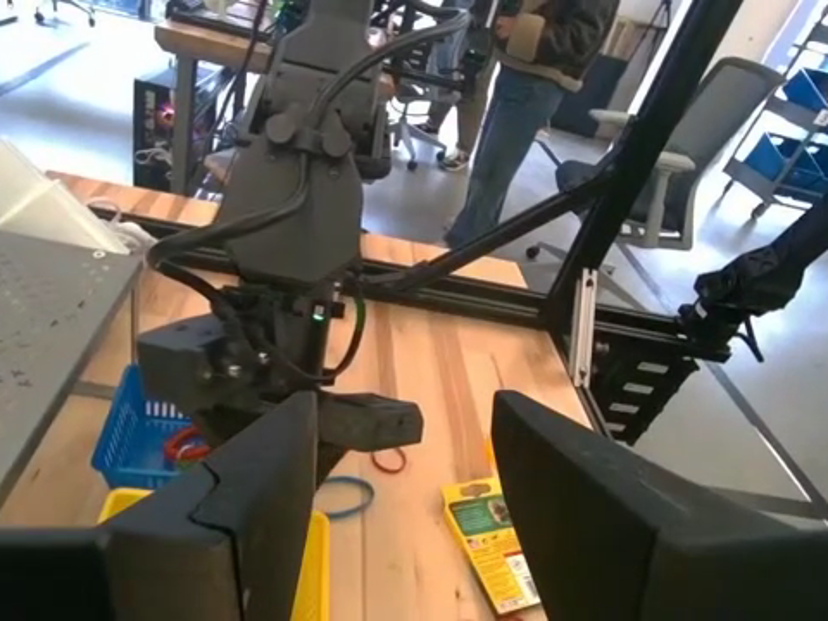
### When the blue bin at <144, 421> is dragged toward the photo's centre, which side of it trails, left or right?
left

### To tow the blue bin at <144, 421> closer to the centre of the photo, which side of it should the rope be tied to, left or right?
right

